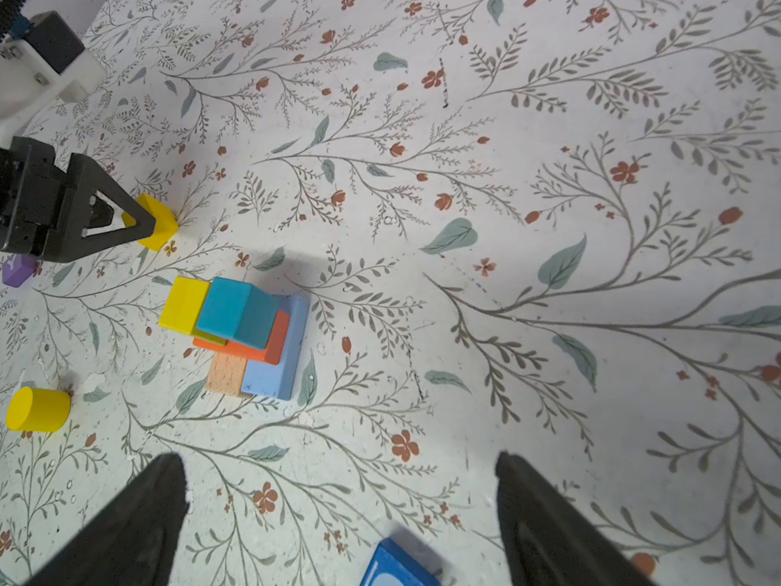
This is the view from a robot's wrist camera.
Considering the light blue block at (238, 313) and the yellow brick at (188, 289), the object farther from the gripper's fingertips is the yellow brick.
To bring the orange block at (269, 356) to the horizontal middle of the image, push it to the right.
